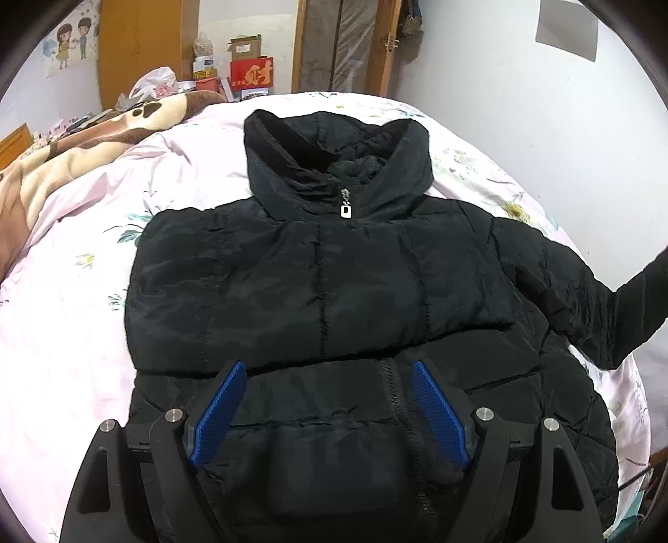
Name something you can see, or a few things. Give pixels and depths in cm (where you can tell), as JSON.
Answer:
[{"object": "brown paw-print blanket", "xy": [63, 167]}, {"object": "black puffer jacket", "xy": [334, 293], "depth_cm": 21.1}, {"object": "pink floral bed", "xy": [63, 334]}]

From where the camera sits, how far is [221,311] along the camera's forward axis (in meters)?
0.20

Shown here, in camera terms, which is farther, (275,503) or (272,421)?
(272,421)

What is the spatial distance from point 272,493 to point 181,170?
53.3 centimetres

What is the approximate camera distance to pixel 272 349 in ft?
0.60

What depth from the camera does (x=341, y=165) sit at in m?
0.39

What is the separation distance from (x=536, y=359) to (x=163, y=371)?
0.36 metres

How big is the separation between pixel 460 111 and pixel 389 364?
72.50 inches

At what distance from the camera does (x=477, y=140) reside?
3.940 feet

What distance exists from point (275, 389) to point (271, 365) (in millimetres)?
19

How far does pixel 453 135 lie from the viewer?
592 millimetres

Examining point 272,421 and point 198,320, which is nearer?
point 272,421

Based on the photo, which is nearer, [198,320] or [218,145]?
[198,320]

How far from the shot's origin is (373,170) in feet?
1.20

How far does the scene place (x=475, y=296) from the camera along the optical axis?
0.23 meters

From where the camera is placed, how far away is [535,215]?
1.125 ft

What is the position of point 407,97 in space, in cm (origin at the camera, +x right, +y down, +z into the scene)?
(70.2, -179.3, 179.9)

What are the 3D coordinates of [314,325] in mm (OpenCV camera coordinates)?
(-13, 26, 196)
